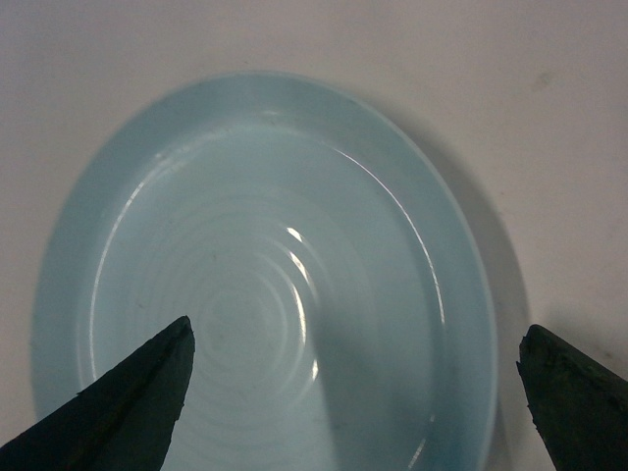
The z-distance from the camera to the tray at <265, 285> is 5.7 inches.
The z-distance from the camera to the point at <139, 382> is 2.9 inches.
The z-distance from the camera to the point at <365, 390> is 5.0 inches.
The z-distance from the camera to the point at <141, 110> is 6.4 inches.
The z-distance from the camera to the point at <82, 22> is 7.9 inches.
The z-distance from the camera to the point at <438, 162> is 5.0 inches.
